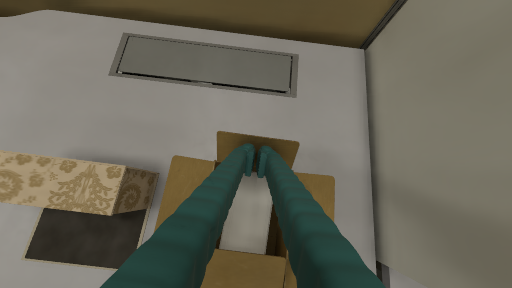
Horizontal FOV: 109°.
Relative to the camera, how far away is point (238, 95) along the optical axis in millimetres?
494

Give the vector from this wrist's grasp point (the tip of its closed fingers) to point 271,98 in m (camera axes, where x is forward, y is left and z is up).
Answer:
(0.195, -0.042, 0.149)

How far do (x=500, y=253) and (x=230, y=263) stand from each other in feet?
1.13

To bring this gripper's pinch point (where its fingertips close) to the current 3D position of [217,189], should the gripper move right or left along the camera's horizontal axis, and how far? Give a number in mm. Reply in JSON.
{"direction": "left", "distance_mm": 26}

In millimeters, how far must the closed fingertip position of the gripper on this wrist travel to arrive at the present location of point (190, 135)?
232

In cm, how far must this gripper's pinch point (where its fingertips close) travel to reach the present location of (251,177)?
9.8

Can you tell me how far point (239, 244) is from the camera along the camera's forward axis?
1.168 ft

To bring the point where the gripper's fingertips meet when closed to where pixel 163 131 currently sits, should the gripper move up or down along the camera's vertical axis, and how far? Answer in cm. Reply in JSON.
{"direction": "up", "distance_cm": 5.7}

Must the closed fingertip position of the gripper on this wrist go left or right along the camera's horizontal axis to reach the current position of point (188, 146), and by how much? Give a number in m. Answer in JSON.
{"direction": "left", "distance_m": 0.166}

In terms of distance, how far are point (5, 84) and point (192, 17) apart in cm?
50.8

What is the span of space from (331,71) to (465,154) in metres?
0.35

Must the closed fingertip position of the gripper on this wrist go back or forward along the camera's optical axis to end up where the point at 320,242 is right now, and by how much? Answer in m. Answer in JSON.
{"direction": "back", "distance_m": 0.216}

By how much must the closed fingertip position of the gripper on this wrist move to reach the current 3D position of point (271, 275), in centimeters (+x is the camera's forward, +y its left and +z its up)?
(-1.5, -2.4, -17.9)

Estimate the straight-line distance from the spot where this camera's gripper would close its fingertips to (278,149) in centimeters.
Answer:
4.2

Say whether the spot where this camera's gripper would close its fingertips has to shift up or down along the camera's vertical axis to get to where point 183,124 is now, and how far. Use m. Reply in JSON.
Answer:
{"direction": "up", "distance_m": 0.075}

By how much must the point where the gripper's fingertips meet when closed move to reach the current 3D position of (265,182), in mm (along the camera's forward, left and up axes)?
(87, -20, -55)

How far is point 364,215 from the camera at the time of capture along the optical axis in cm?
43.3

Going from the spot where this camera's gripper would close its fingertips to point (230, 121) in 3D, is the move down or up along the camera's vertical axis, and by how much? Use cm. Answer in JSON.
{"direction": "up", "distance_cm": 8.4}

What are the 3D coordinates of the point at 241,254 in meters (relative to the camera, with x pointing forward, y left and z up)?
(0.286, 0.022, -0.171)

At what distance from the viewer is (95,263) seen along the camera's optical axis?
0.38m
